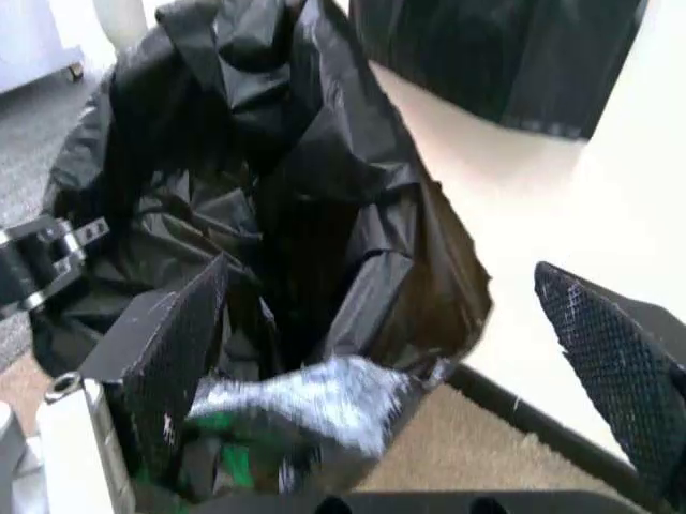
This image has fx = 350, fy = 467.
For this photo, is the spot at [605, 401] or the spot at [427, 146] closer to the camera? Answer in a sentence.
Comparing the spot at [605, 401] with the spot at [427, 146], the nearer to the camera is the spot at [605, 401].
For this photo, is the spot at [654, 427] or the spot at [552, 48] closer to the camera? Answer in a sentence.
Comparing the spot at [654, 427] with the spot at [552, 48], the nearer to the camera is the spot at [654, 427].
For this photo, is the spot at [661, 203] or the spot at [568, 418] closer to the camera? Answer in a sentence.
Comparing the spot at [661, 203] with the spot at [568, 418], the nearer to the camera is the spot at [661, 203].
how far away is the spot at [99, 109] from the camera in this shot
Measure in centimetres. Answer in a sentence.
The camera sees the spot at [99, 109] at a depth of 27.4 cm.
Taking depth into account, what's the distance between the spot at [427, 146] and the spot at [552, 48], in centimetres? Answer in a sentence.
The direct distance between the spot at [427, 146] and the spot at [552, 48] works out to 18.9 cm.
